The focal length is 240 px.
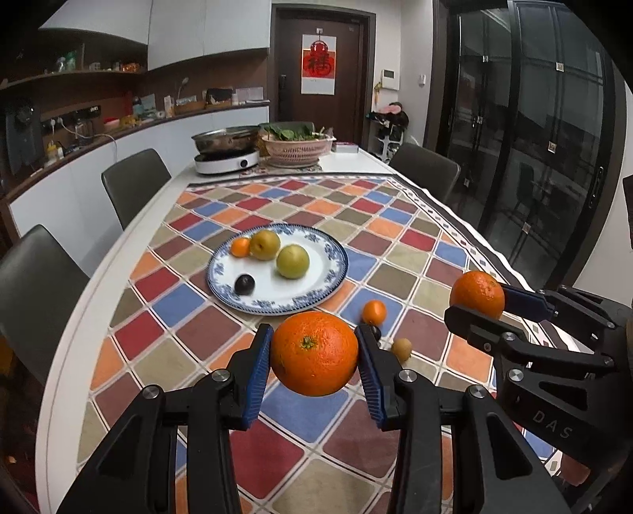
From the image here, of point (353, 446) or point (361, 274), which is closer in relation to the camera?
point (353, 446)

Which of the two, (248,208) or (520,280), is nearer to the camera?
(520,280)

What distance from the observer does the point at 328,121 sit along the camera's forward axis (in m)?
2.139

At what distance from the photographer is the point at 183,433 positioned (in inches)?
6.72

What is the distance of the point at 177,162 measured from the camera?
166.3 cm

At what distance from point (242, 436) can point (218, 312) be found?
6.66 inches

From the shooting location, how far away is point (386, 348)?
26.9cm

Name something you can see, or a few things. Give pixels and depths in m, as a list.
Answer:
- dark plum [244, 285]: 0.314 m
- blue-rimmed white plate [316, 295]: 0.319 m
- small tangerine [240, 246]: 0.381 m
- brown kiwi [402, 348]: 0.245 m
- hot-pot cooker [227, 156]: 0.744 m

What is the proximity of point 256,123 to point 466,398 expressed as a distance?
2075 millimetres

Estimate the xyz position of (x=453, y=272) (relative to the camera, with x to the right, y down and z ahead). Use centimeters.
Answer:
(25.1, 0.6, 38.5)

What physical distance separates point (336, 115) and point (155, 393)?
2612 millimetres

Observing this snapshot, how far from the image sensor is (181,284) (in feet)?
1.121

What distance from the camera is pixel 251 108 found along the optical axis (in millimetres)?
1580

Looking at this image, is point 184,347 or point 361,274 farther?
point 361,274

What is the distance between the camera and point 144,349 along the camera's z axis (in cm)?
24.6

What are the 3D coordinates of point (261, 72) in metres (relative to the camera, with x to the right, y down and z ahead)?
(-0.458, -1.710, 1.575)

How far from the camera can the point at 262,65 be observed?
1.533 meters

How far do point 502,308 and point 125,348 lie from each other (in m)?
0.401
